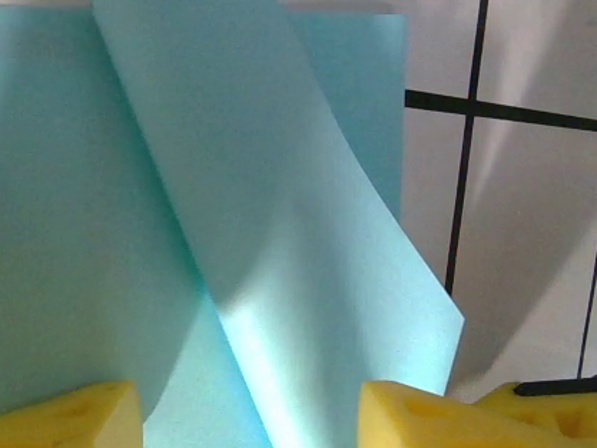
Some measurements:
Prompt: Which is closer to where the photo was taken from, the spot at pixel 491,222 or the spot at pixel 42,129? Answer in a sentence.
Response: The spot at pixel 42,129 is nearer.

Prompt: How far into the scene is the spot at pixel 474,75, counting from the camera? Tell me briefly.
Response: Close to 146 millimetres.

Prompt: distance camera the spot at pixel 80,96
Tell me briefly.
Response: 78 millimetres from the camera.

Prompt: nearer the camera? the paper @ 139,212 or the spot at pixel 423,305
Answer in a sentence.
Response: The paper @ 139,212 is nearer the lens.

